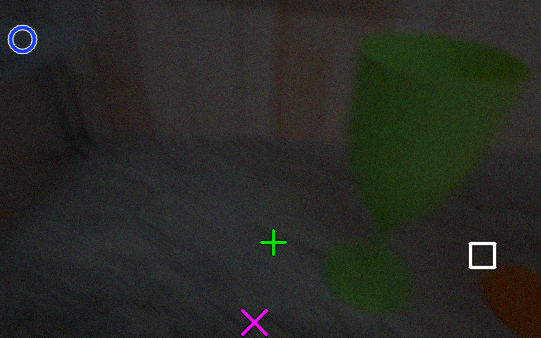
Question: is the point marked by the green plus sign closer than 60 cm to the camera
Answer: Yes.

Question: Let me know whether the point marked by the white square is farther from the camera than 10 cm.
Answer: Yes.

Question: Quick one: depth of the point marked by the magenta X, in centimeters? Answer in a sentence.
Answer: Seen from the camera, the point marked by the magenta X lies at a depth of 22.3 cm.

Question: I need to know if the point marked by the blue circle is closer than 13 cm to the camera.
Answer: No.

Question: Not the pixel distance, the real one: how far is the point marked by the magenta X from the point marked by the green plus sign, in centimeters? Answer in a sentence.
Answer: From the point marked by the magenta X to the point marked by the green plus sign it is 8.1 cm.

